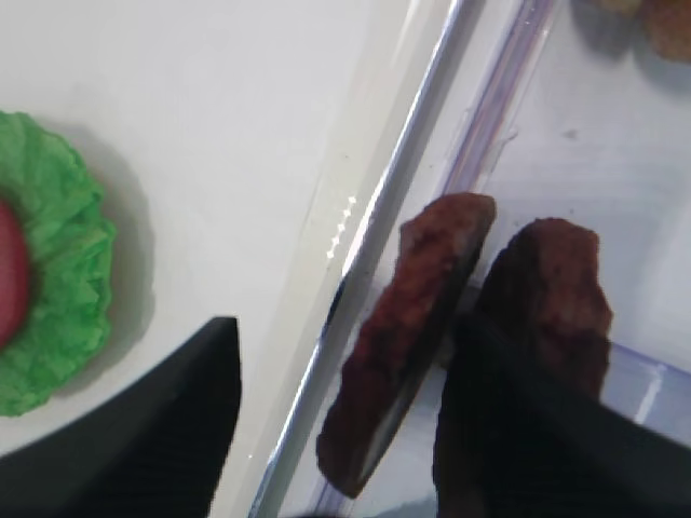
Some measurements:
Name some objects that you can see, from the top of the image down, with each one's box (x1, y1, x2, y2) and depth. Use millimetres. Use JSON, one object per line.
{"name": "clear plastic container", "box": [255, 0, 691, 517], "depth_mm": 194}
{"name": "green lettuce leaf", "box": [0, 112, 116, 415], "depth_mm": 197}
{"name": "brown meat piece", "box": [316, 193, 496, 497], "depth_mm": 116}
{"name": "red tomato slice", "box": [0, 202, 29, 347], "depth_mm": 192}
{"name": "brown meat piece", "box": [476, 219, 612, 398], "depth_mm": 118}

